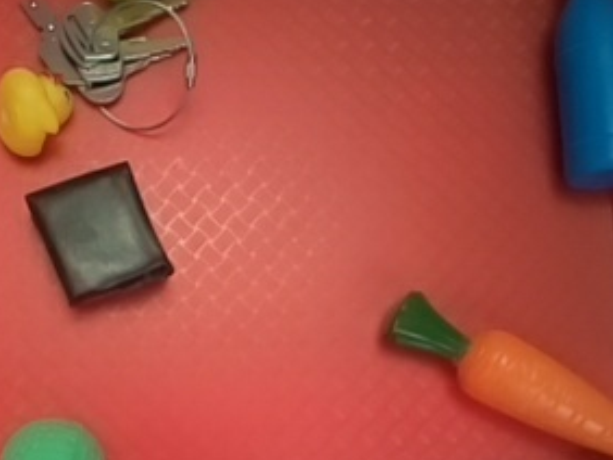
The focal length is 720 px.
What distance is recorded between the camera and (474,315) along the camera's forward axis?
332 mm

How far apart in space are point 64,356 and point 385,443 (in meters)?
0.144

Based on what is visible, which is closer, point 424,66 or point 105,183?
point 105,183

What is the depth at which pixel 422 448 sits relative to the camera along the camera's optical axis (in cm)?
31.5

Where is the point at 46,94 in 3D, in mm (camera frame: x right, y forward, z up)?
(-105, 292, 57)

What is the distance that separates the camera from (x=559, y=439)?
1.075 feet

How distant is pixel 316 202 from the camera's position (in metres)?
0.328

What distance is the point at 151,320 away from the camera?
301 millimetres

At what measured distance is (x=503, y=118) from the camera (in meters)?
0.355

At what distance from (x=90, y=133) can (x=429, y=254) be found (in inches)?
6.27

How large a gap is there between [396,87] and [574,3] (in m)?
0.083

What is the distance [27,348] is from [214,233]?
0.311 ft

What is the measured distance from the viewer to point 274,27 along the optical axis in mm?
342

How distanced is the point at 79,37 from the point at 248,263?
12.3cm

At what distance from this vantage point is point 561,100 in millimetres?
346

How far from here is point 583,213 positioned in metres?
0.352

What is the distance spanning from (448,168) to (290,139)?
0.073 meters

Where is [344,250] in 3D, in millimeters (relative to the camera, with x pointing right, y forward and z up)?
(17, 326, -9)

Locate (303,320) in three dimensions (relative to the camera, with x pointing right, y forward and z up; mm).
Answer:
(-1, 316, -39)

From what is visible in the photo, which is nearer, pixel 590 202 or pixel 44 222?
pixel 44 222
